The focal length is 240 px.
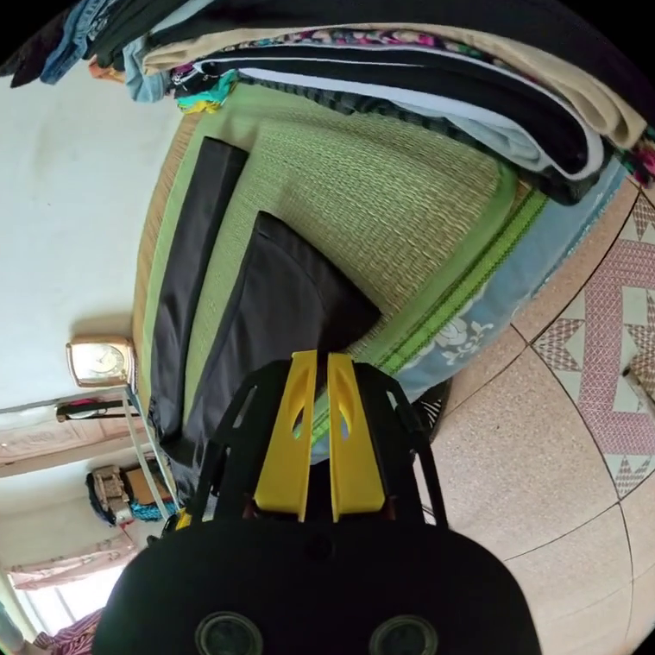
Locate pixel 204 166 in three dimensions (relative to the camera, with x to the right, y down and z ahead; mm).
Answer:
(-232, -318, 382)

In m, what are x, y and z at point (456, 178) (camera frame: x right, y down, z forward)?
(0.103, -0.124, 0.163)

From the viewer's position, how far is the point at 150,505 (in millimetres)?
1743

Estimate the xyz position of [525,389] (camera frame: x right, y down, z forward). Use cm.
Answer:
(58.9, 16.3, 56.4)

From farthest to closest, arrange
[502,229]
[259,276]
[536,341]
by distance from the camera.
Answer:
[536,341] → [259,276] → [502,229]

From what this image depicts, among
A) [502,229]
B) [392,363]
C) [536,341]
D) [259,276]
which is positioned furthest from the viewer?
[536,341]

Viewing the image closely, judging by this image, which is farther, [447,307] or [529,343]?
[529,343]

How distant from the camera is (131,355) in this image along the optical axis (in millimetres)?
1008

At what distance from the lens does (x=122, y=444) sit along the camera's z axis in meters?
1.637

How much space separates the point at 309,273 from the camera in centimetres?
23.3

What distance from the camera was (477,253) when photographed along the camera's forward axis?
0.527 feet

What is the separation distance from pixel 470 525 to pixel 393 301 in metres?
1.011

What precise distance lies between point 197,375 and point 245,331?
267 mm

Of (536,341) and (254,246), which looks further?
(536,341)

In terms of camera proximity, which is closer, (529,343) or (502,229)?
(502,229)

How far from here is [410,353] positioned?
196mm

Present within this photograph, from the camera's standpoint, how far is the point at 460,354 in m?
0.221

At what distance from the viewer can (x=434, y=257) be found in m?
0.179

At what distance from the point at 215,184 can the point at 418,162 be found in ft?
1.132

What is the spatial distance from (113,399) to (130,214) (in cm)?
118.2

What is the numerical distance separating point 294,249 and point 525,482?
94.3 cm

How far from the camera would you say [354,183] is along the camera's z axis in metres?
0.221

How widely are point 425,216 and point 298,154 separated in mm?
192
